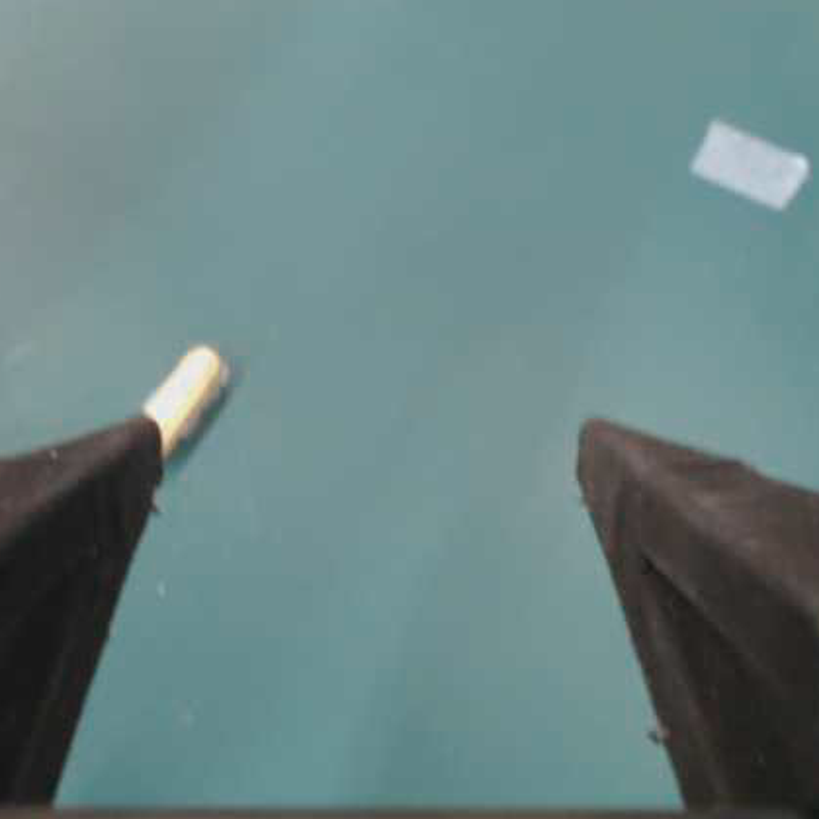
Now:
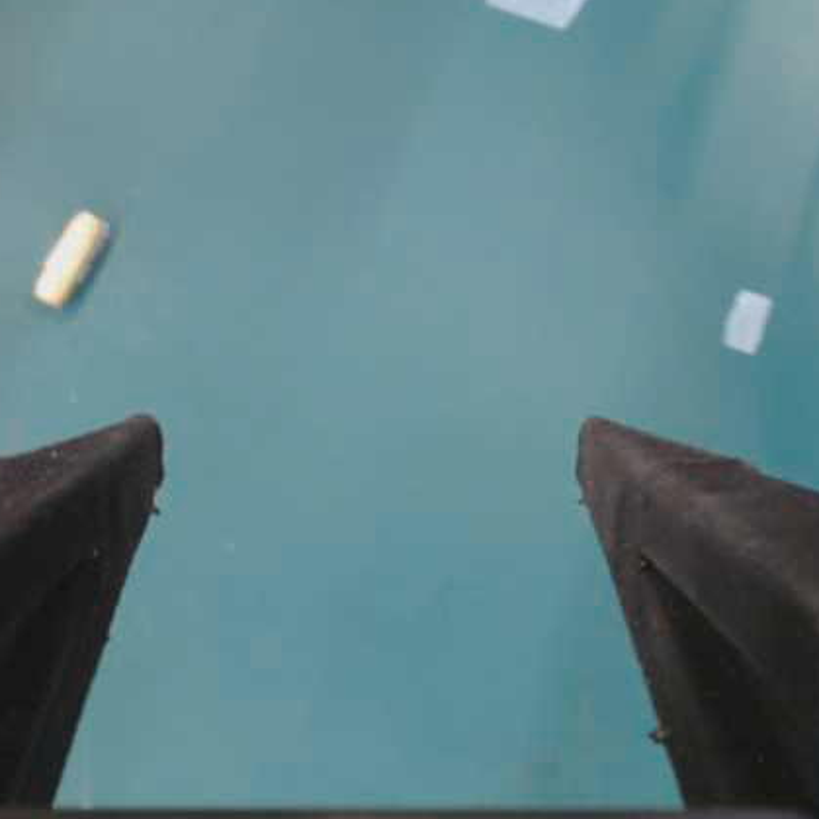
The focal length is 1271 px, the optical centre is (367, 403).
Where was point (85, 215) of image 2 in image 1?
[202, 352]
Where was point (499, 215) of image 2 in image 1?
[709, 411]
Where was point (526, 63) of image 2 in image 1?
[739, 241]
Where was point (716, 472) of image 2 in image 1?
on the gripper
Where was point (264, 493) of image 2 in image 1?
[402, 736]
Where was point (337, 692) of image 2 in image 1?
out of view
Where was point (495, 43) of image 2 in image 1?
[702, 216]
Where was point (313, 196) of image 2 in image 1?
[483, 363]
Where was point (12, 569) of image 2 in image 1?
on the gripper
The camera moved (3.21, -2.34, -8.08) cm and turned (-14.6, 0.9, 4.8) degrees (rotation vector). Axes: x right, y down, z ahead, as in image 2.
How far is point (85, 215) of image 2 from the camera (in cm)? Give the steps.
Match in image 1: (202, 352)
Lens distortion: small
Corrected for the turn = (202, 352) rotated by (14.6, -0.9, -4.8) degrees = (156, 33)
Shift in y = 33 - 215 = -182 px
Pixels from centre = 33 - 403 = -370 px
Depth = (focal length × move down - pixels from centre × move ahead) / shift = (1271 × (-2.34) - (-370) × (-8.08)) / (-182) = (-2974.14 - 2989.6) / (-182) = -5963.74 / (-182) = 32.8 cm
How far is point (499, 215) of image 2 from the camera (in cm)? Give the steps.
Match in image 1: (709, 411)
Lens distortion: small
Corrected for the turn = (709, 411) rotated by (14.6, -0.9, -4.8) degrees = (685, 52)
Shift in x = 685 - 499 = 186 px
Pixels from centre = 685 - 367 = 318 px
Depth = (focal length × move right - pixels from centre × move ahead) / shift = (1271 × 3.21 - 318 × (-8.08)) / 186 = (4079.91 - (-2569.44)) / 186 = 6649.35 / 186 = 35.7 cm
